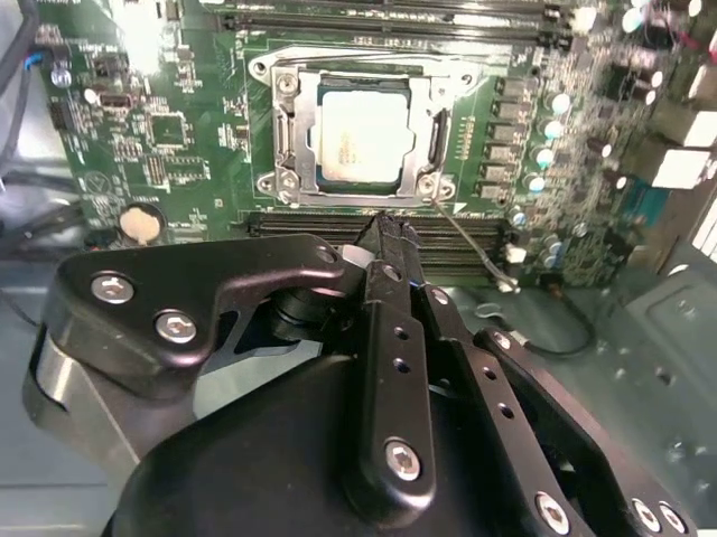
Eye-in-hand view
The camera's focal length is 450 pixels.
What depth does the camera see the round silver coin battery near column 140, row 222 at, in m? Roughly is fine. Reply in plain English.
The camera sees the round silver coin battery near column 140, row 222 at a depth of 0.23 metres.
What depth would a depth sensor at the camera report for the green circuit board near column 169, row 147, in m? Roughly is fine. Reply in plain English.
Measured from the camera, the green circuit board near column 169, row 147 is 0.21 metres away.
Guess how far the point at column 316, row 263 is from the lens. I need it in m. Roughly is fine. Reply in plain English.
From the look of it, the point at column 316, row 263 is 0.11 metres from the camera.
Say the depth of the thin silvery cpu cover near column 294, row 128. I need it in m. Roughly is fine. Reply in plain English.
The thin silvery cpu cover near column 294, row 128 appears at a camera distance of 0.21 metres.
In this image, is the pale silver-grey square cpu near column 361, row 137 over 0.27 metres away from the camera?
no
